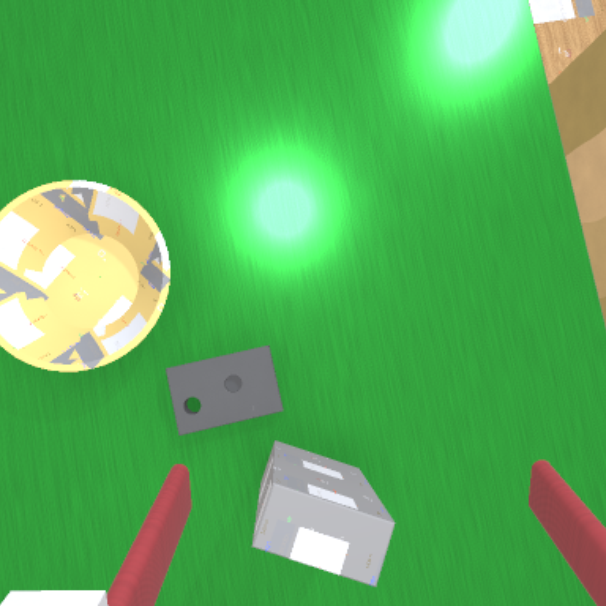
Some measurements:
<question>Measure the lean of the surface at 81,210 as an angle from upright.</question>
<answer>About 39°.</answer>
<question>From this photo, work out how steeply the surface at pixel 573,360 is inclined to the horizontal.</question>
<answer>About 0°.</answer>
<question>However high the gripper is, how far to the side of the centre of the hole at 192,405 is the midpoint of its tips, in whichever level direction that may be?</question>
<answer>About 7.8 centimetres.</answer>
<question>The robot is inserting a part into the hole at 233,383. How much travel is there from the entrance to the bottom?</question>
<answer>About 0.5 centimetres.</answer>
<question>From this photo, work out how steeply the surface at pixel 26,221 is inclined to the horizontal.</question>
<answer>About 52°.</answer>
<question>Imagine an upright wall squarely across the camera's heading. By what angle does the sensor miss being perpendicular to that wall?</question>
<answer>About 6°.</answer>
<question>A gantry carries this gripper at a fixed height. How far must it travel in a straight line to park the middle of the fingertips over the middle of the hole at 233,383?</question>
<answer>About 5.2 centimetres.</answer>
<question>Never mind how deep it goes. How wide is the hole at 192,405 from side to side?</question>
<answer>About 1.2 centimetres.</answer>
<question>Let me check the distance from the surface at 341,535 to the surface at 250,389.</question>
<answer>About 12.5 centimetres.</answer>
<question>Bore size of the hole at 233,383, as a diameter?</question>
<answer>About 1.2 centimetres.</answer>
